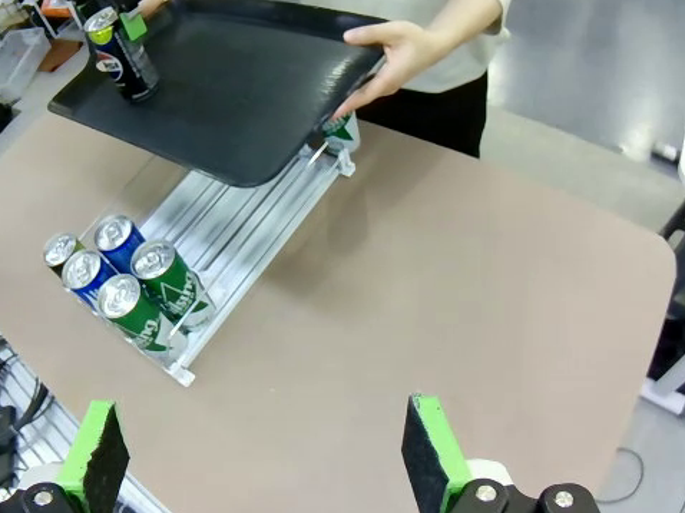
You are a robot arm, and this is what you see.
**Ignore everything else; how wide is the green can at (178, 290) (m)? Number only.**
0.05

